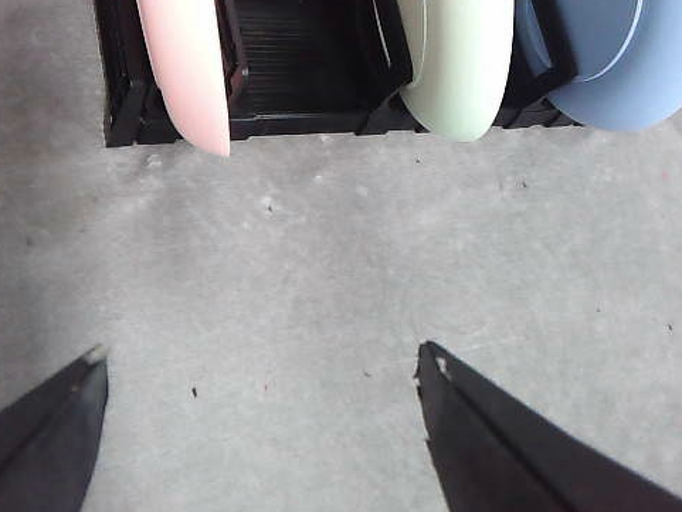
How far should the end effector advance along its axis to be level with the rack at x=284, y=54? (Unit: cm) No need to be exact. Don't use digits. thirty-five centimetres
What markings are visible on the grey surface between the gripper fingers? Small dark specks
What direction, left or right, puts the gripper in line with the rack at x=284, y=54? right
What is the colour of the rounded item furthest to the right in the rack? The item is blue.
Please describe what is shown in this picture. The picture shows three pastel-coloured, round-edged items standing in a black rack on a grey surface, with two dark gripper fingers visible at the lower edge.
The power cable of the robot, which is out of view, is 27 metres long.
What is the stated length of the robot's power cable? 27 metres
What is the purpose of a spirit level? A spirit level is used to determine whether a surface is perfectly horizontal or vertical.
